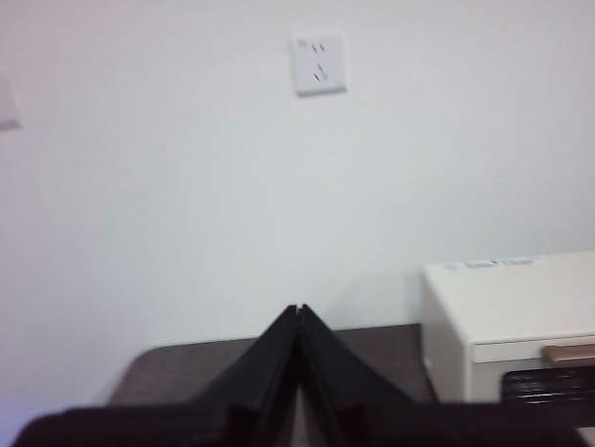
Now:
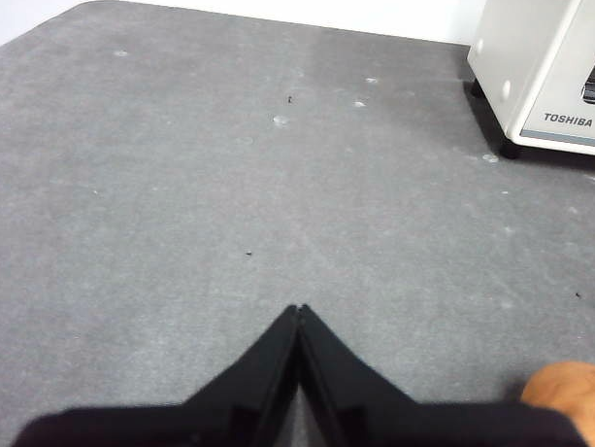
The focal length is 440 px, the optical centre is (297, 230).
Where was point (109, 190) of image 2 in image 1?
out of view
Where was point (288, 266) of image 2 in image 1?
out of view
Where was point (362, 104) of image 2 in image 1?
hidden
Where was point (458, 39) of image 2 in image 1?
[410, 315]
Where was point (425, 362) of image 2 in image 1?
out of view
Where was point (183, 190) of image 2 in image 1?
out of view
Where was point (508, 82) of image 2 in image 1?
hidden
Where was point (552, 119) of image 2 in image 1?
hidden
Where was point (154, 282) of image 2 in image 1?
out of view
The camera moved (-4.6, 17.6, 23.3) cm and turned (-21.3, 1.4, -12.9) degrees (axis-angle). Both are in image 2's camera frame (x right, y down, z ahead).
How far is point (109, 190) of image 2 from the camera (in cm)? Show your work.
Match in image 1: out of view, so can't triangulate
Depth by eye ≈ 32.9 cm
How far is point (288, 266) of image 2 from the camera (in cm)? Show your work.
Match in image 1: out of view, so can't triangulate
Depth by eye ≈ 28.8 cm
